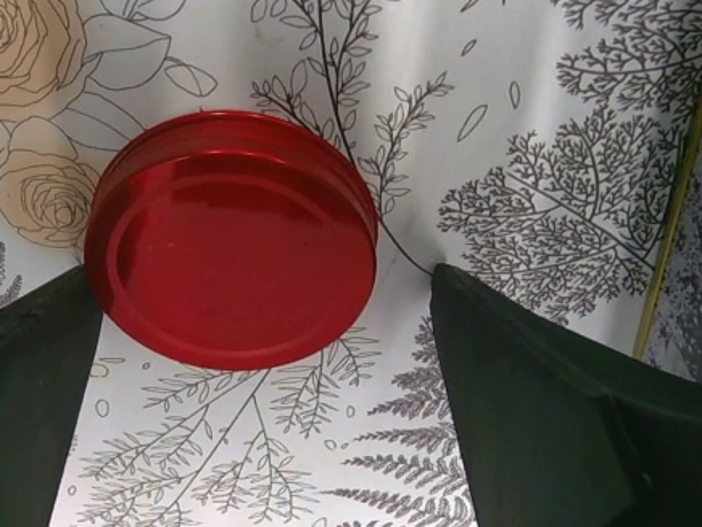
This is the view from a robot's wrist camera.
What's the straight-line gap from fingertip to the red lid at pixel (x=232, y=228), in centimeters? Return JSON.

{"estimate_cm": 2.7}

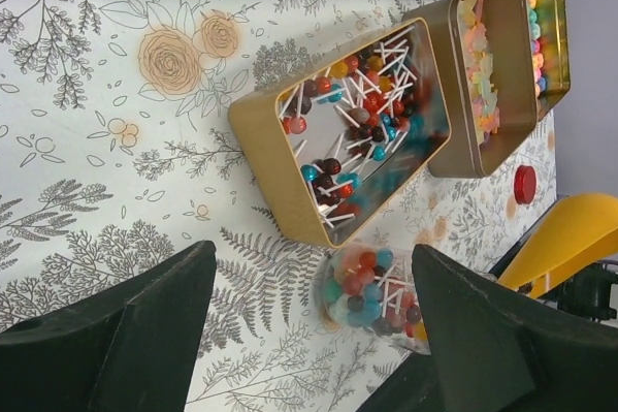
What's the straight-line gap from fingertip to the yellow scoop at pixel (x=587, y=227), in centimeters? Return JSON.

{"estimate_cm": 20.4}

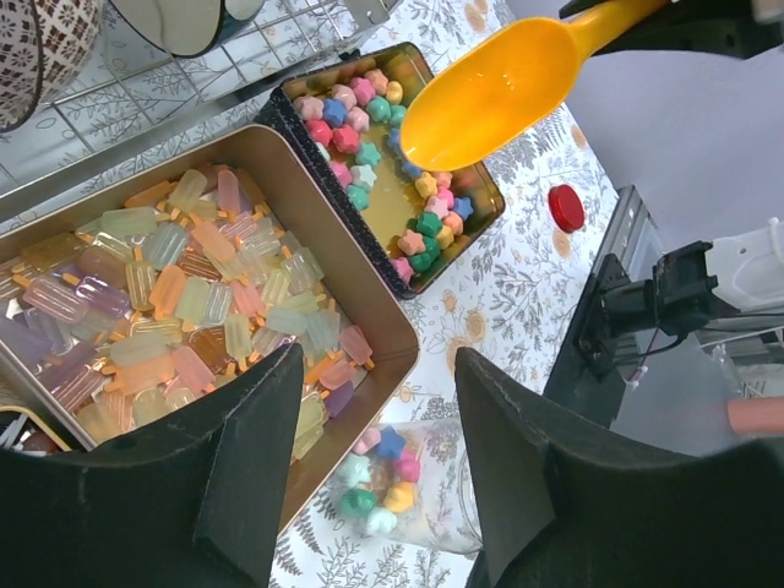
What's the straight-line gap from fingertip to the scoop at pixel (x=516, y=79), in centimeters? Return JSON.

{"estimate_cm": 23.9}

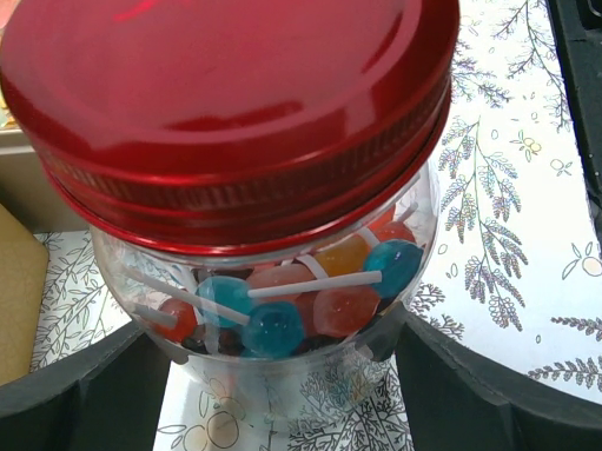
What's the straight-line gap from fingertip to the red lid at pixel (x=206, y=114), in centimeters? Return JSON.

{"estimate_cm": 10.3}

